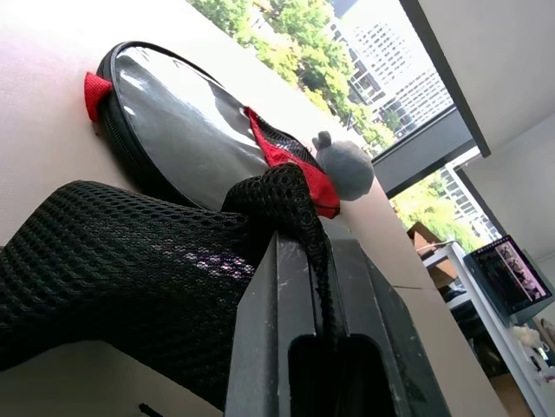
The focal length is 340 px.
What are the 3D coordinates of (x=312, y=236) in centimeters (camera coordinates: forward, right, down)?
(7.7, 0.8, 0.6)

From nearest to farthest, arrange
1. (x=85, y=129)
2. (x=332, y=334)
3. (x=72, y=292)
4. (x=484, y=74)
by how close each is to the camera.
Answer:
(x=332, y=334), (x=72, y=292), (x=85, y=129), (x=484, y=74)

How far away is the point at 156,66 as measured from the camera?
0.850 feet

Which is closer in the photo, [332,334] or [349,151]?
[332,334]

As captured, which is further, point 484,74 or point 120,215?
point 484,74

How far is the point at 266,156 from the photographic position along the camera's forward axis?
30.8 cm

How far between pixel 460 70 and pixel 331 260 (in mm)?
970

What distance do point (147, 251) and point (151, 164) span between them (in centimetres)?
10.9

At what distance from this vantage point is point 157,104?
23.1cm

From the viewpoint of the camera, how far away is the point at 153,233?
0.317 feet

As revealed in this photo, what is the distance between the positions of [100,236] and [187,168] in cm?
12.1

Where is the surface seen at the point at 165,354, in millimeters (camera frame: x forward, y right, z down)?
(85, -28, 36)

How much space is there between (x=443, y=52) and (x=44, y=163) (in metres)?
0.89

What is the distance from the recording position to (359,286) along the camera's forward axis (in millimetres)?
67

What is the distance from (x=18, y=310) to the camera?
87 millimetres

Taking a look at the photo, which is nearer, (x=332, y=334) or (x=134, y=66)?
(x=332, y=334)

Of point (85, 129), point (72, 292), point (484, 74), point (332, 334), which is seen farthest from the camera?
point (484, 74)

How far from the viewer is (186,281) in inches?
3.41

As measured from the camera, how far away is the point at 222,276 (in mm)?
87

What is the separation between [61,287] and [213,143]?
184 mm

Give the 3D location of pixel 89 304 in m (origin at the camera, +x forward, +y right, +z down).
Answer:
(0.087, -0.048, 0.024)

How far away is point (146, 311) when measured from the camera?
0.09m

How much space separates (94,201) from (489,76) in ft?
3.44
